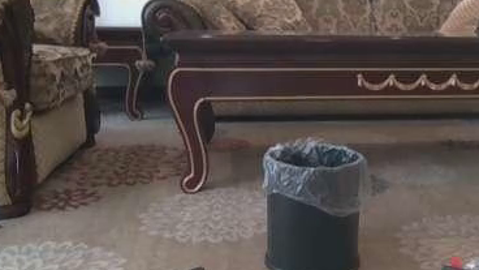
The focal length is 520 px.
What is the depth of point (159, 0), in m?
2.631
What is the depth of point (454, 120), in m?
2.976
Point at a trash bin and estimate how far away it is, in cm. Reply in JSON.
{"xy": [314, 179], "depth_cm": 105.9}
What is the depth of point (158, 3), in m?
2.628
